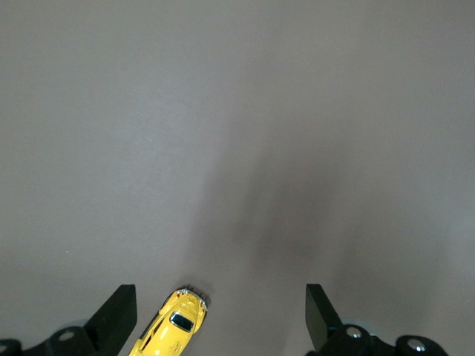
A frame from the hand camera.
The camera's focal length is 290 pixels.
Operator: Please estimate how far the yellow beetle car at (168, 333) lies ahead of the gripper tips along its pointing axis.
[A] 23.0 centimeters
[B] 11.6 centimeters
[C] 45.6 centimeters
[D] 90.4 centimeters
Robot: [B] 11.6 centimeters
Operator: What left/right and up/down correction puts the yellow beetle car at (168, 333) dead ahead of the jaws?
[A] 6.2 centimeters right, then 10.2 centimeters down
[B] 6.2 centimeters left, then 10.2 centimeters down
[C] 6.2 centimeters left, then 10.2 centimeters up
[D] 6.2 centimeters right, then 10.2 centimeters up
Robot: [B] 6.2 centimeters left, then 10.2 centimeters down
